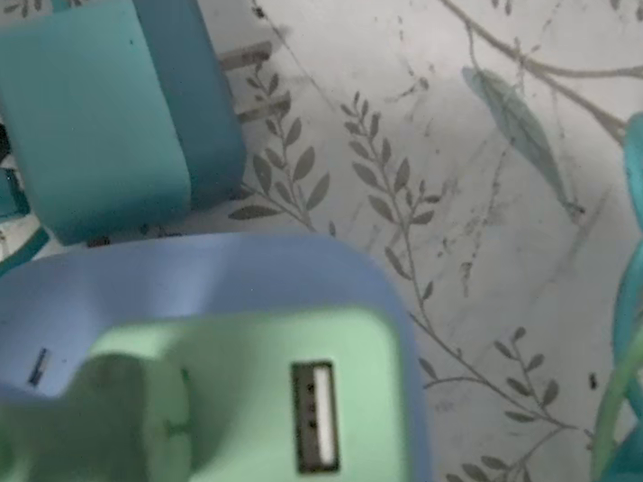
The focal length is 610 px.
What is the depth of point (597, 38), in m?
0.147
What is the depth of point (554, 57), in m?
0.148
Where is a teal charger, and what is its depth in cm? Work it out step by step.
Position in the image: (108, 79)
Edge pixels: (11, 148), (226, 81)
Span in the image = √((226 − 11)² + (148 − 81)²) = 225 px
Actual span ≈ 4.5 cm
Distance from the camera = focal length × actual span ÷ span in the image = 610 × 4.5 ÷ 225 = 12.2 cm
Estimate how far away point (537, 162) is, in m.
0.147
